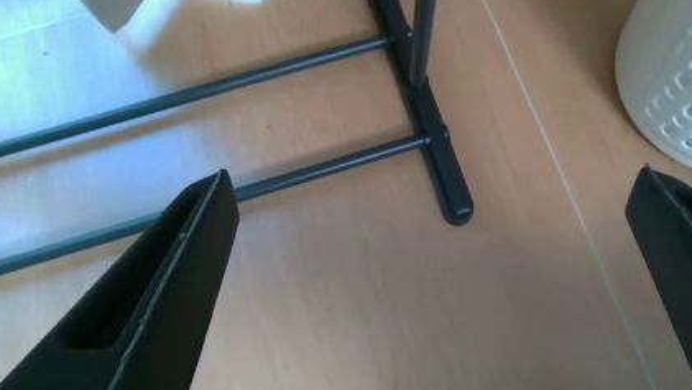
Checking: how far is the surface at 651,343 from my camera right now? Report lengths in inches. Answer: 26.2 inches
Estimate the distance from the camera to the surface at 484,106. Report lengths in inches. Answer: 30.8 inches
From this vantage point, how far off is the surface at 265,387? Report lengths in inches. Answer: 27.3 inches
Please tell me the depth of the surface at 505,384 as seen from the camera. Report lengths in inches. Answer: 26.3 inches
From this vantage point, how far off is the surface at 12,270? Report lengths in inches. Answer: 29.8 inches
Distance between the surface at 281,55 and the surface at 265,387 please
Report lengths in inches. Answer: 18.8 inches
what depth is the surface at 281,55 at
Report lengths in inches. Answer: 32.6 inches
